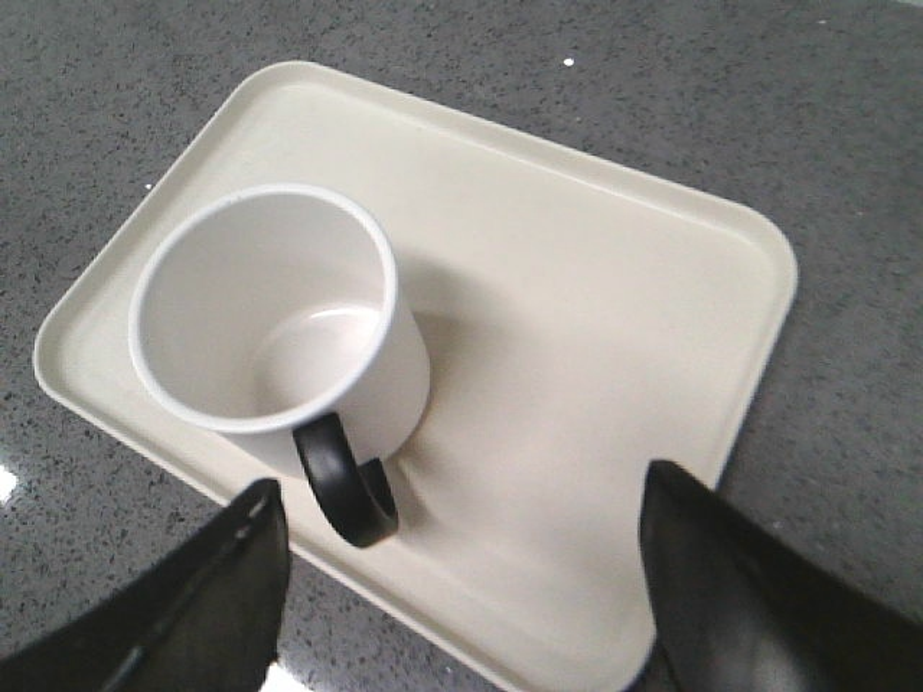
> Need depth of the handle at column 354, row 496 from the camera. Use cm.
22.8 centimeters.
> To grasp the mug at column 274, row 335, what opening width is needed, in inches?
Close to 4.7 inches.
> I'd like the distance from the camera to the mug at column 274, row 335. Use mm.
Around 323 millimeters.
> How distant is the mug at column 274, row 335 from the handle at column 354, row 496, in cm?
They're about 11.8 centimeters apart.
